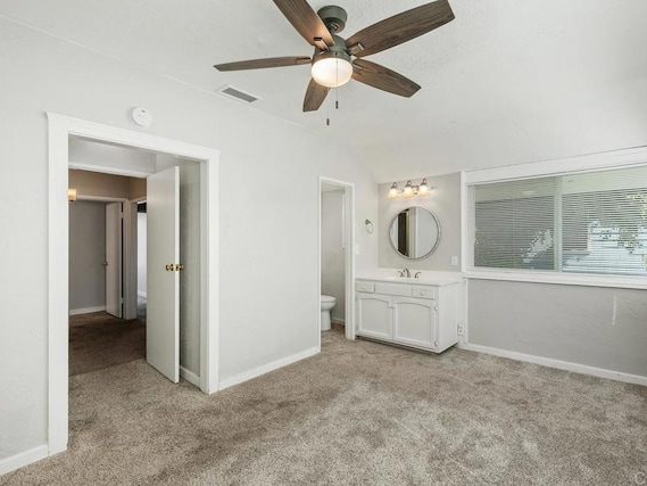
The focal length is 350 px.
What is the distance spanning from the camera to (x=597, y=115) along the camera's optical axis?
2.87 metres

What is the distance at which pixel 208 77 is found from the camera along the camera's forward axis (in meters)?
2.63

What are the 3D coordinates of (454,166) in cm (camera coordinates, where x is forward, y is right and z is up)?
(404, 153, 89)

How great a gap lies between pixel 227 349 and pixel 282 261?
967 mm

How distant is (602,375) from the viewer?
10.4 feet

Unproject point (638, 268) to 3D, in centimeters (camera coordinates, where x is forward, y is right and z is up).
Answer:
(309, 284, -23)

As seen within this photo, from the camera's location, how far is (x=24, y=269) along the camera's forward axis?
2.03 meters

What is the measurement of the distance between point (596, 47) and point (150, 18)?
8.75ft

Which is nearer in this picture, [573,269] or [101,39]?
[101,39]

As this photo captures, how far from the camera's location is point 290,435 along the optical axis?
88.2 inches

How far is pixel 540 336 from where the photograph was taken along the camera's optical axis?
3.53 m

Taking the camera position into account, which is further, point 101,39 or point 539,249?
point 539,249

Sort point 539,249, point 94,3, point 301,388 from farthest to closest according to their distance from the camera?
1. point 539,249
2. point 301,388
3. point 94,3

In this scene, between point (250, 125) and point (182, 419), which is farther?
point (250, 125)

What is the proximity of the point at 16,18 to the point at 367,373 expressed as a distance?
3.50m

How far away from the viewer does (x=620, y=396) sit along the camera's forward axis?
109 inches

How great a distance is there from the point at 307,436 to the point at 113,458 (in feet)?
3.70

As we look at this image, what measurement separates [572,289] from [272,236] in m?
2.97

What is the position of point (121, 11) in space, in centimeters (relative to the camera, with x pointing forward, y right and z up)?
(191, -110, 125)

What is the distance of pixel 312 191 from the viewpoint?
378cm

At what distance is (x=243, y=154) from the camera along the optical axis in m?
3.13

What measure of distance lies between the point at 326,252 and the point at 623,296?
3.61 meters

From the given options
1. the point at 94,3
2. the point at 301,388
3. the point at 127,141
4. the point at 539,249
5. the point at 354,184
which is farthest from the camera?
the point at 354,184
